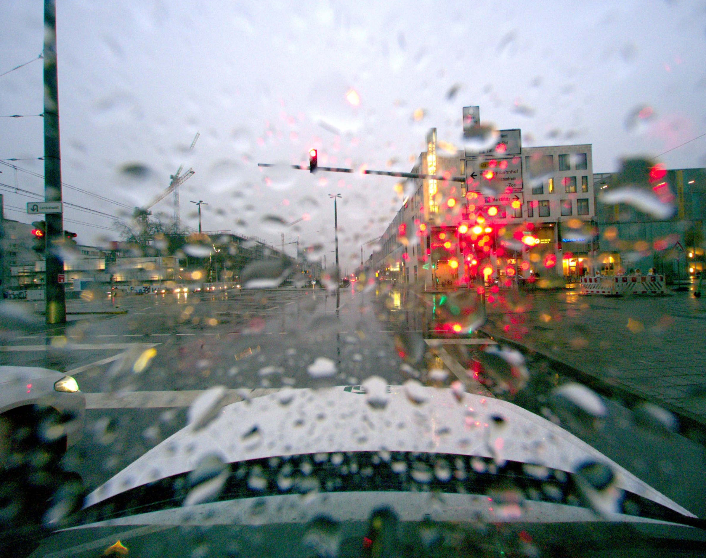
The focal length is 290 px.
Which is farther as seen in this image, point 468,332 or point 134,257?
point 134,257

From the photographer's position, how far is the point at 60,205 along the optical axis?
10.4 metres

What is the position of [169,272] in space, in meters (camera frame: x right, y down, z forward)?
(-44.11, -1.46, 71.18)

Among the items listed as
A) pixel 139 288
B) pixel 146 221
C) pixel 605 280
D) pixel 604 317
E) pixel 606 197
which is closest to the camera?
pixel 604 317

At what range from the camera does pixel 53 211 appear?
1043cm

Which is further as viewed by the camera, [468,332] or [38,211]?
[38,211]

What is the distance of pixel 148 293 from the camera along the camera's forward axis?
6638 centimetres

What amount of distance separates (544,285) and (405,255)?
129 feet

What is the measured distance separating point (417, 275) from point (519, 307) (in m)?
44.3

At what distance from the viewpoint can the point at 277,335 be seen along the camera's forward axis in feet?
25.0

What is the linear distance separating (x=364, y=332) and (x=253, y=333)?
10.1 feet

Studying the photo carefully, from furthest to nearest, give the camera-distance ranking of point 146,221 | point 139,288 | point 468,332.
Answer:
point 146,221, point 139,288, point 468,332

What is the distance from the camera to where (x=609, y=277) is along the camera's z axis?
1631 cm

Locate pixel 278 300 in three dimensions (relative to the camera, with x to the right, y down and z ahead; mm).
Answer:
(-5006, 1424, 19657)

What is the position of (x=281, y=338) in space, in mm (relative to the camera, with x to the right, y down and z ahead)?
(-1742, 1457, 7192)

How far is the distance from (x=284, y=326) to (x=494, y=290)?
64.3 ft

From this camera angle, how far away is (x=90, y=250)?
11.3m

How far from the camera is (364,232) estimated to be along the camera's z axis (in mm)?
56351

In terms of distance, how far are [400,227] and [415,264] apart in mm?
18527

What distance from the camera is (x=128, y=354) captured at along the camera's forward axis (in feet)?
20.3

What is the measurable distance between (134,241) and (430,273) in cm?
7440

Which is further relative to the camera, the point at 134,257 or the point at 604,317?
the point at 134,257

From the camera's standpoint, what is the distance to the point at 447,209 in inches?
423
